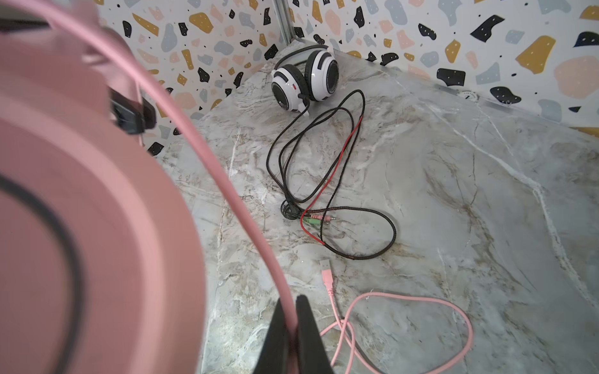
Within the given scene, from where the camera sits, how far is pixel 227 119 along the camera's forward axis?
602mm

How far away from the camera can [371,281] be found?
32.5cm

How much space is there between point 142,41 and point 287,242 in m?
0.588

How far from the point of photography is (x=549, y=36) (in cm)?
33.3

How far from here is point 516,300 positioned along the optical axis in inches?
10.93

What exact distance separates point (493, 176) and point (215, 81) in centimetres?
73.4

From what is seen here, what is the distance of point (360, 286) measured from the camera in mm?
326

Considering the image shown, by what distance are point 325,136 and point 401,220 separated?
227 mm

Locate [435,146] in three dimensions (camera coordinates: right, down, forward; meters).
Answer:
(0.249, -0.069, 0.404)

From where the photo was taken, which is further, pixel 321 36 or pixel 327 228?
pixel 321 36

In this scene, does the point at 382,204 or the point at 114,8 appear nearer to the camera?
the point at 382,204

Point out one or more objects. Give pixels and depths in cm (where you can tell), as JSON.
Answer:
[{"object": "thin pink cable", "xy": [223, 173]}, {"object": "USB plug", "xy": [326, 270], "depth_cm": 34.2}]

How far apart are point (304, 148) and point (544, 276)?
0.402m

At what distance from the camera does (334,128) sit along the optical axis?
1.593ft

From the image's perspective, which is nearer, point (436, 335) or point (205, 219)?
point (436, 335)

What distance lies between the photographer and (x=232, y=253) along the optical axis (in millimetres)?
402

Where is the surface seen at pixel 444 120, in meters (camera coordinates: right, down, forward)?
(0.279, -0.120, 0.425)

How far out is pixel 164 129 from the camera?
0.656m
